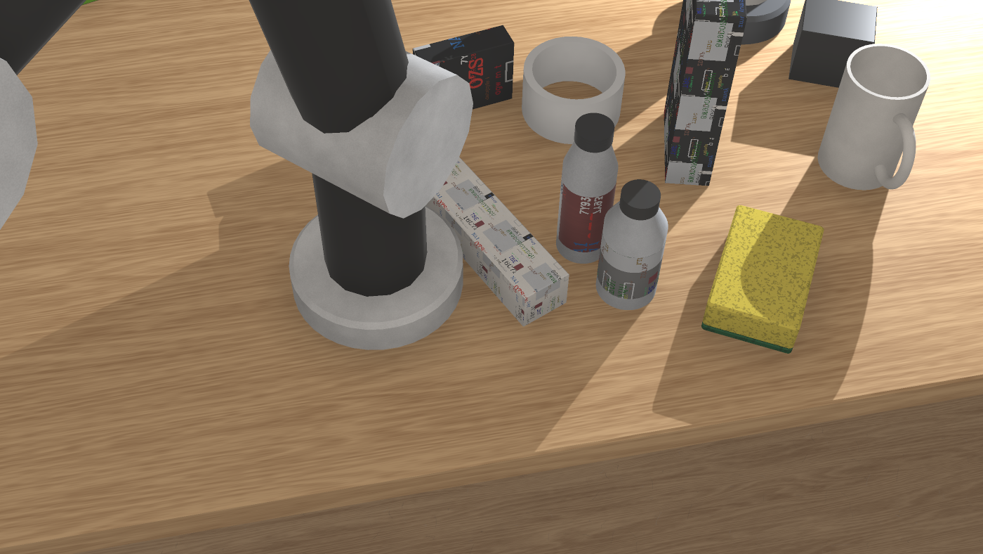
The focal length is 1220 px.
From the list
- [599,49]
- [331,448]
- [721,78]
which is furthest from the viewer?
[599,49]

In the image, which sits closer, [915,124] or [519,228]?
[519,228]

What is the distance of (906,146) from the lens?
39.33 inches

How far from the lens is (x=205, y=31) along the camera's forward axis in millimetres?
1198

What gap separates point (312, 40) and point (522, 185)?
1.270 ft

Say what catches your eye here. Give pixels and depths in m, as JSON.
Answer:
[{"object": "box", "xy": [500, 247], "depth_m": 0.983}]

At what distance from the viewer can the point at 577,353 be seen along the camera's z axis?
3.172 feet

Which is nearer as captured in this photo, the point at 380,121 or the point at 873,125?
the point at 380,121

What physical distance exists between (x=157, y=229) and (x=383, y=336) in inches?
9.31

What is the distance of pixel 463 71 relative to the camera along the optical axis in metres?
1.094

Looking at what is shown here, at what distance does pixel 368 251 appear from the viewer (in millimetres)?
912

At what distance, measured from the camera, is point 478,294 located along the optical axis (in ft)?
3.286

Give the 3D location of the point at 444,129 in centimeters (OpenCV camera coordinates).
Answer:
(-3.3, -10.2, 84.5)

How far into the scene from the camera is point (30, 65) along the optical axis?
1.165m

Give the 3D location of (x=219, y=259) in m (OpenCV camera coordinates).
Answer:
(-0.227, -0.014, 1.020)

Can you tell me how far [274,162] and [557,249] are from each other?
0.880ft

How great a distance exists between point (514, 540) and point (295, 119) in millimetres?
906

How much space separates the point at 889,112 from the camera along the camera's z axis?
1007mm
